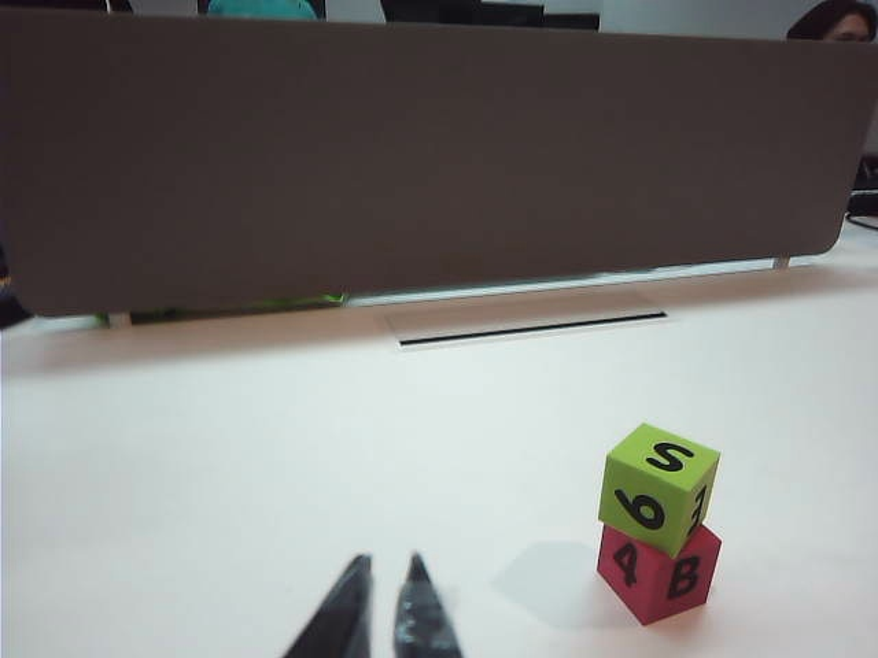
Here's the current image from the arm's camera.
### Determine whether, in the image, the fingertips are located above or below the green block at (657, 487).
below

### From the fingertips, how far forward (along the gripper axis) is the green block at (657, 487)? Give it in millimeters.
208 mm

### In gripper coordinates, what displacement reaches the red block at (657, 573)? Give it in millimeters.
right: 130 mm; down: 225 mm; forward: 190 mm

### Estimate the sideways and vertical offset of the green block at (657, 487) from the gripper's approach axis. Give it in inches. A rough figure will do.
right: 5 in; down: 7 in

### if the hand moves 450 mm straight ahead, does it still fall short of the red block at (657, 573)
no

